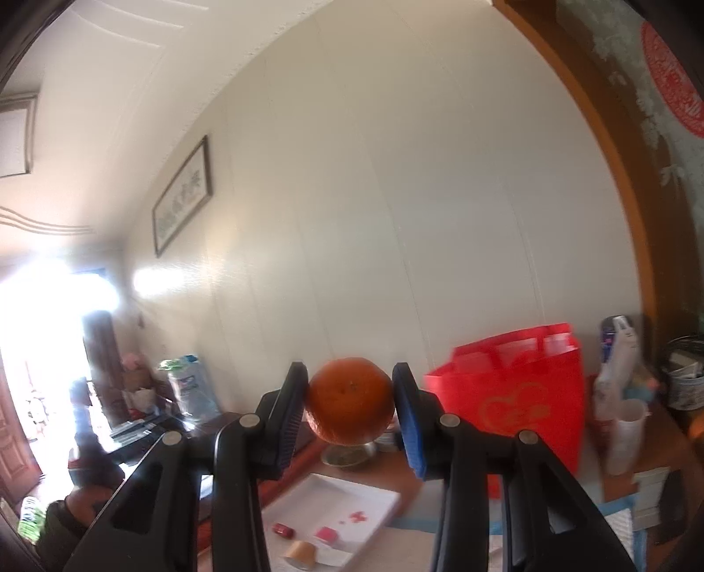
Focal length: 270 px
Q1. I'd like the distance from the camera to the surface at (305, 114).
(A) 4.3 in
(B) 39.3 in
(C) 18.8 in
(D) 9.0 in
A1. (B) 39.3 in

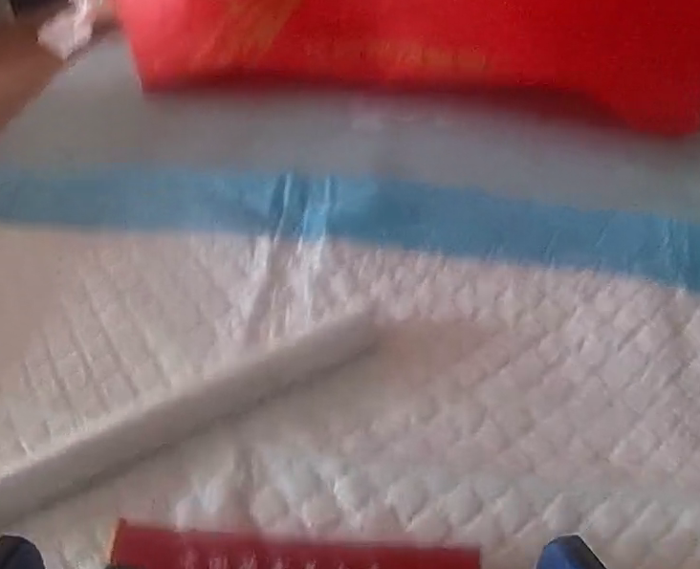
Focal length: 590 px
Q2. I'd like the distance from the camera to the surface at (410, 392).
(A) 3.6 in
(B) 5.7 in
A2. (B) 5.7 in

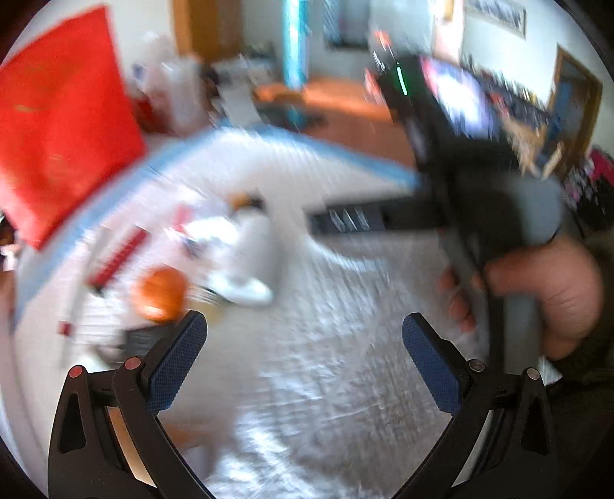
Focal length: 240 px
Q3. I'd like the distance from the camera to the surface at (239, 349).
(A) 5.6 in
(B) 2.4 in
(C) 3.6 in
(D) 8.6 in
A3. (A) 5.6 in

